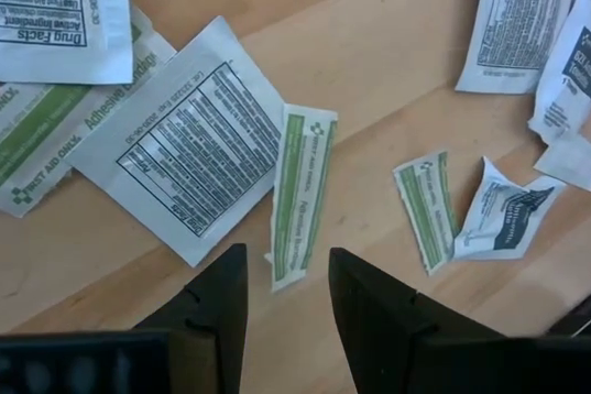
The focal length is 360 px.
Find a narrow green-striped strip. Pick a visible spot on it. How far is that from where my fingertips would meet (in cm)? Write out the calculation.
Where the fingertips would meet: at (293, 261), depth ~ 11.0 cm
Narrow green-striped strip: at (295, 120), depth ~ 11.4 cm
Ahead = object depth - fingertip depth = 11.4 - 11.0 = 0.4 cm
Right of the fingertips ~ 0.1 cm
Down from the fingertips ~ -4.4 cm
Distance = sqrt(ahead**2 + right**2 + down**2) = sqrt(0.4**2 + 0.1**2 + (-4.4)**2) = 4.4 cm
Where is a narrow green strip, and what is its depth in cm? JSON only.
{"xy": [4, 161], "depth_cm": 8.7}
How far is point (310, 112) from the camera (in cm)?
11.5
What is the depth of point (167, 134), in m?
0.10
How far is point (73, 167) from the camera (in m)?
0.09
